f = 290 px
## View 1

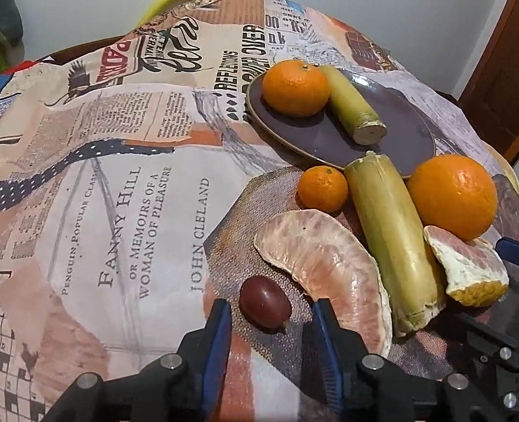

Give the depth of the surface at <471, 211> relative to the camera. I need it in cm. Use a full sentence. In this image, the depth of the surface at <471, 211> is roughly 13.8 cm.
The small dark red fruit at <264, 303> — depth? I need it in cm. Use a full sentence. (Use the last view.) The z-distance from the camera to the small dark red fruit at <264, 303> is 12.3 cm.
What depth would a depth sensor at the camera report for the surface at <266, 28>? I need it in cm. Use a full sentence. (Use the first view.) The camera depth at the surface at <266, 28> is 49.8 cm.
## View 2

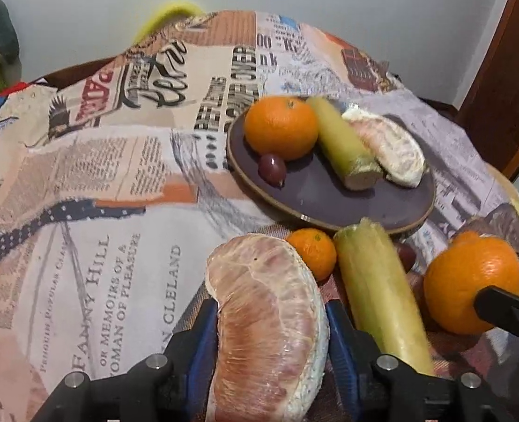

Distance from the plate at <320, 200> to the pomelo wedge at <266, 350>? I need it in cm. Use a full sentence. The distance from the pomelo wedge at <266, 350> to the plate at <320, 200> is 14.7 cm.
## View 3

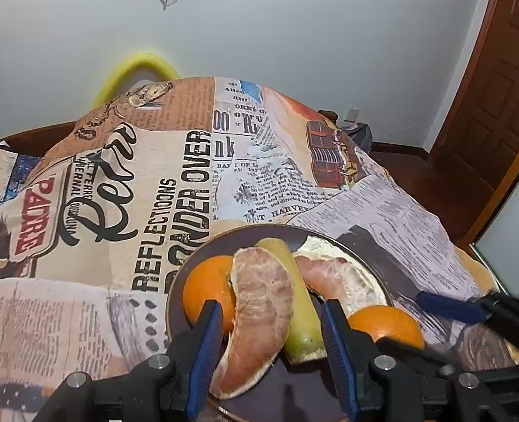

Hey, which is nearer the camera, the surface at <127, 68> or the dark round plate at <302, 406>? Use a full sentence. Of the surface at <127, 68> and the dark round plate at <302, 406>, nearest the camera position is the dark round plate at <302, 406>.
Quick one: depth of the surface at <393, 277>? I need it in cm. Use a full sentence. Looking through the camera, the surface at <393, 277> is about 28.4 cm away.
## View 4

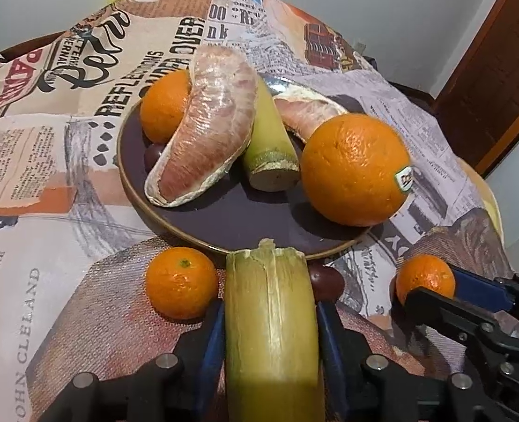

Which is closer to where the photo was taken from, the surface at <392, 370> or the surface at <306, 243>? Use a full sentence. Comparing the surface at <392, 370> and the surface at <306, 243>, the smaller distance from the camera belongs to the surface at <392, 370>.
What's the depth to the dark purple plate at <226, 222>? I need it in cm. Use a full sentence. The dark purple plate at <226, 222> has a depth from the camera of 16.5 cm.
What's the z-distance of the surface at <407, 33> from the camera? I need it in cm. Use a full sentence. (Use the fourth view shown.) The surface at <407, 33> lies at roughly 146.7 cm from the camera.
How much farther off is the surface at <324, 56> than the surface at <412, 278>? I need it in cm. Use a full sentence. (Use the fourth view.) The surface at <324, 56> is more remote from the camera than the surface at <412, 278> by 25.9 cm.
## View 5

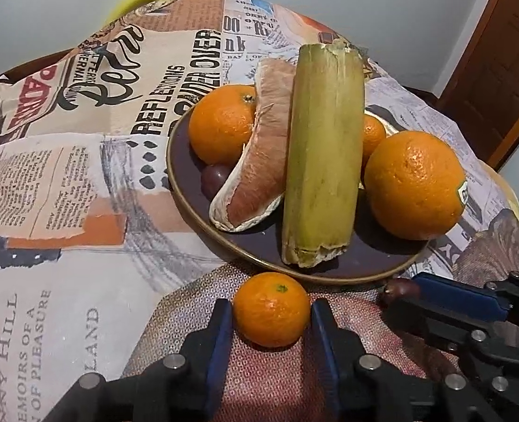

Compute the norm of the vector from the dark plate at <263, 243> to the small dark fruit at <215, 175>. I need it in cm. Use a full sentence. The Euclidean distance from the dark plate at <263, 243> to the small dark fruit at <215, 175> measures 4.7 cm.
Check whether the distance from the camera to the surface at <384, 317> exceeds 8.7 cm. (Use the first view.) yes
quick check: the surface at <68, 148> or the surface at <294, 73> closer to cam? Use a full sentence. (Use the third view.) Of the two, the surface at <68, 148> and the surface at <294, 73>, the one nearest the camera is the surface at <68, 148>.
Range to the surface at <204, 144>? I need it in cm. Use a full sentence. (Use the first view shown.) The surface at <204, 144> lies at roughly 21.2 cm from the camera.
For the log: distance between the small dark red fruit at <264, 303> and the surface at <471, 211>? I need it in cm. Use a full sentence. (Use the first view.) As the crow flies, the small dark red fruit at <264, 303> to the surface at <471, 211> is 13.2 cm.
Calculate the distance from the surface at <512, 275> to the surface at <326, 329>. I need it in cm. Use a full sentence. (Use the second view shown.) A straight line from the surface at <512, 275> to the surface at <326, 329> would be 11.2 cm long.
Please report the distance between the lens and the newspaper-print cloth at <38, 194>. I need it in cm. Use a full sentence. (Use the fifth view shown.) Looking through the camera, the newspaper-print cloth at <38, 194> is about 14.6 cm away.
